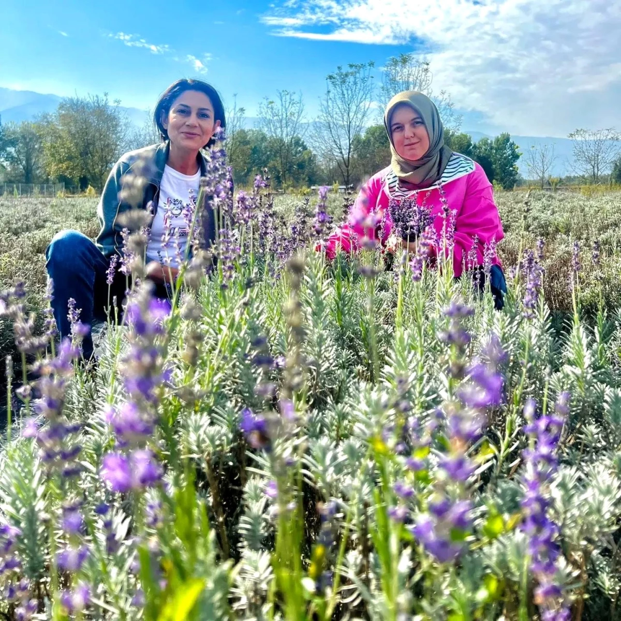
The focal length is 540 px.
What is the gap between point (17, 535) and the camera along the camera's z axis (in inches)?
51.8

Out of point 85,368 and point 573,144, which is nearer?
point 85,368

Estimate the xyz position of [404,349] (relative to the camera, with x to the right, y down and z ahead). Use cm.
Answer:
(32, 13, 184)

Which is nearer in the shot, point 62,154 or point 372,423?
point 372,423

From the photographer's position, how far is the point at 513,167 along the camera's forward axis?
6519cm

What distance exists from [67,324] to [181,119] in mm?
1773

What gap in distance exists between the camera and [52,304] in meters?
3.94

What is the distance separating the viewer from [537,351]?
238 cm

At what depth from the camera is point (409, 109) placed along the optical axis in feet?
15.6

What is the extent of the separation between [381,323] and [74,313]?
1.66 m

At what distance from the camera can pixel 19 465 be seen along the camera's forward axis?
1529mm

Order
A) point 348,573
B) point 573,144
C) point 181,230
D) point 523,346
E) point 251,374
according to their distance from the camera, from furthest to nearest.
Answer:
1. point 573,144
2. point 181,230
3. point 523,346
4. point 251,374
5. point 348,573

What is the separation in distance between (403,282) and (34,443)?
1.99 m

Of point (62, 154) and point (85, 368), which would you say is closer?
point (85, 368)

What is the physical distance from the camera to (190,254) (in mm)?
4379

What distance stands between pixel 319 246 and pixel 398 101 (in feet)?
6.83

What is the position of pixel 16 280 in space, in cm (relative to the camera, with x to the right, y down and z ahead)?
(-276, -28, 504)

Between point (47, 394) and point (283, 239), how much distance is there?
259cm

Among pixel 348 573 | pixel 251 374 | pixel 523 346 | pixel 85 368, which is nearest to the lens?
pixel 348 573

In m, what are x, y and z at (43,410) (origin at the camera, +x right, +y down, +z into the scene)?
(-0.48, 0.18, 0.95)

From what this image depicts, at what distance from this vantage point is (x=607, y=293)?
496cm

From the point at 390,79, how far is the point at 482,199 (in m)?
37.9

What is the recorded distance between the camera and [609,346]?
2930mm
